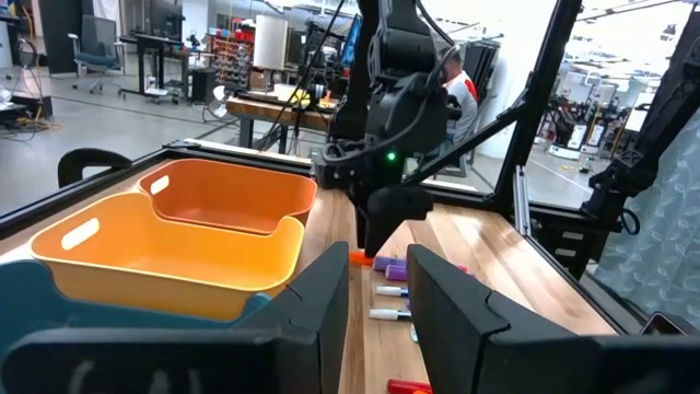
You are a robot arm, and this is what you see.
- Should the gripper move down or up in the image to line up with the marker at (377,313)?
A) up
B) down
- B
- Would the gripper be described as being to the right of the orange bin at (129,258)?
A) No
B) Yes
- B
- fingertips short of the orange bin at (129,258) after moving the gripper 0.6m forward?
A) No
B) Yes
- A
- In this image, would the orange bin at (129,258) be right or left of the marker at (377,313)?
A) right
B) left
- B
